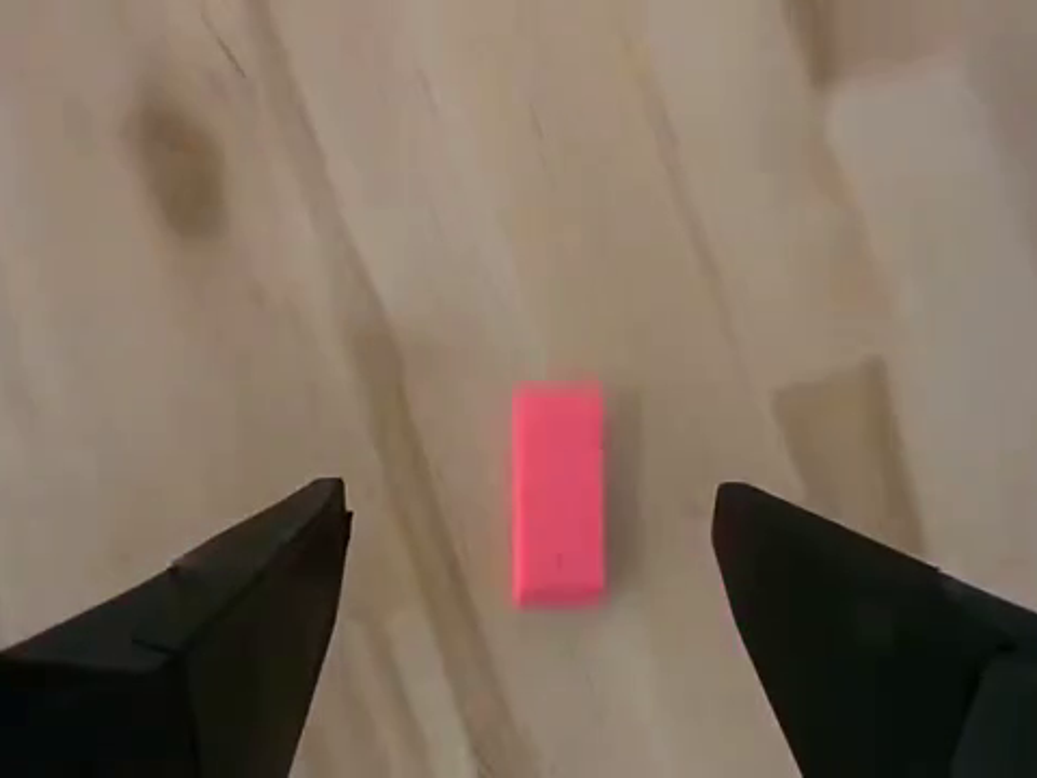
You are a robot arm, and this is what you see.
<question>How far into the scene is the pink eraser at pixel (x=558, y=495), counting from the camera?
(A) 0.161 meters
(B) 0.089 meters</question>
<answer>A</answer>
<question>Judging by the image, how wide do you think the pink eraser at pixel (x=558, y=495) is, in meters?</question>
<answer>0.023 meters.</answer>
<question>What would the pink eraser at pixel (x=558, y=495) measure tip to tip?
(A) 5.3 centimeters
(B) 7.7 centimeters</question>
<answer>A</answer>
